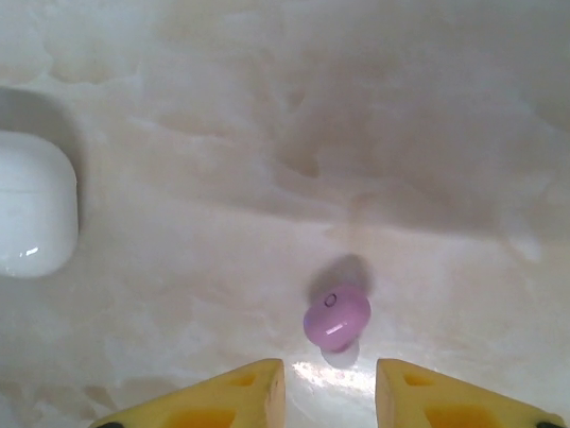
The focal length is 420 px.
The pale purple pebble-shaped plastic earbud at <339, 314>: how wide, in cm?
About 2.1 cm
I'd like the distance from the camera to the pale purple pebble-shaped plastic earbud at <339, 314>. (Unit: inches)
About 4.8 in
